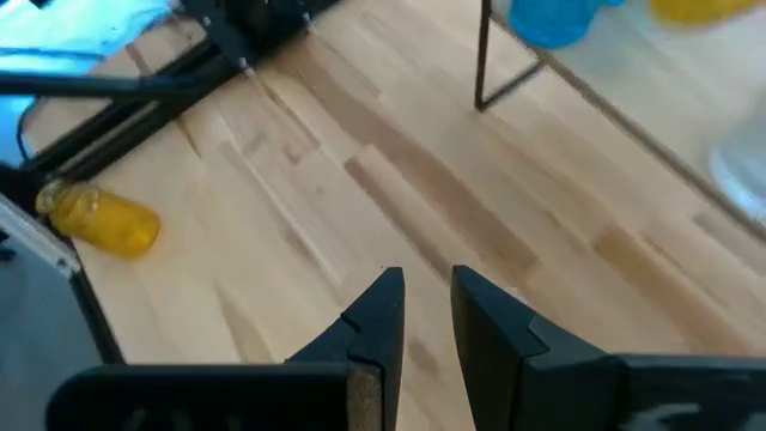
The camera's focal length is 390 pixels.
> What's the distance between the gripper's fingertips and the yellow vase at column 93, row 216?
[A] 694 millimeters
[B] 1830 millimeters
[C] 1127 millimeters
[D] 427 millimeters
[D] 427 millimeters
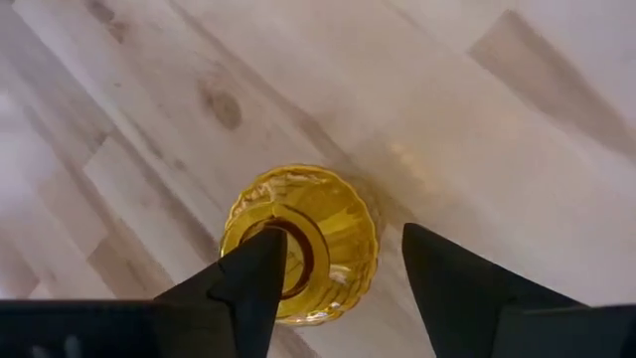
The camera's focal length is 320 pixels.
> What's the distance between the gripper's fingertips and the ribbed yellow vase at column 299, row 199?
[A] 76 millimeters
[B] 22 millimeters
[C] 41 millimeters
[B] 22 millimeters
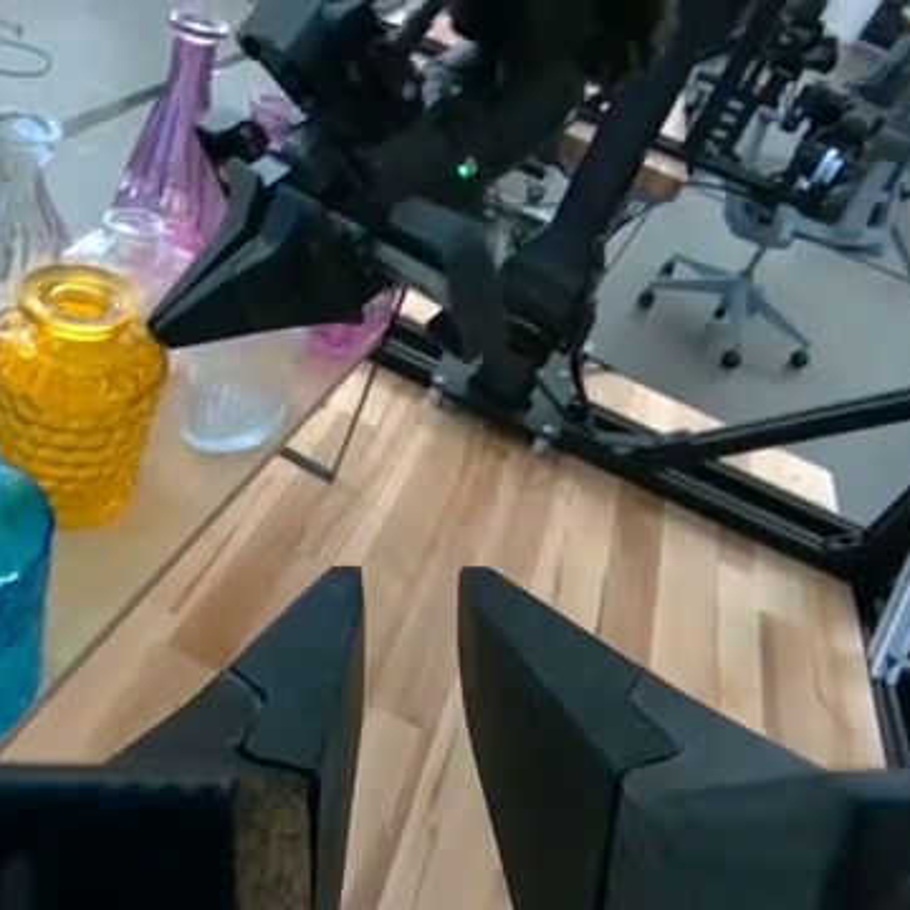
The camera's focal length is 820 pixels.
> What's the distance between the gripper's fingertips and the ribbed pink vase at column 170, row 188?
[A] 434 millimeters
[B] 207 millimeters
[A] 434 millimeters
